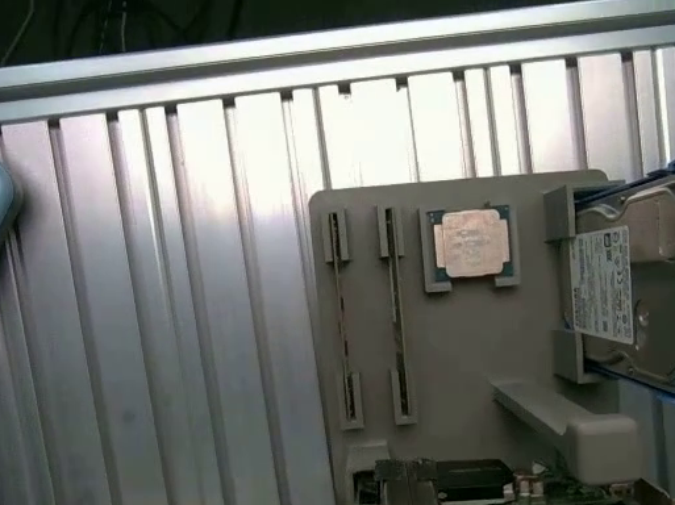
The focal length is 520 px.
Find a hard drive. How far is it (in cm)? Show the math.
Position in the image: (657, 305)
Edge pixels: (654, 180), (659, 389)
Size in pixels = √((659 - 654)² + (389 - 180)²) = 209 px
Physical size ≈ 9.9 cm
Distance from the camera = focal length · physical size / size in pixels = 520 · 9.9 / 209 = 24.6 cm
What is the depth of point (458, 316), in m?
0.357
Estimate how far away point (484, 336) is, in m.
0.358
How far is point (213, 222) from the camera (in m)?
0.358
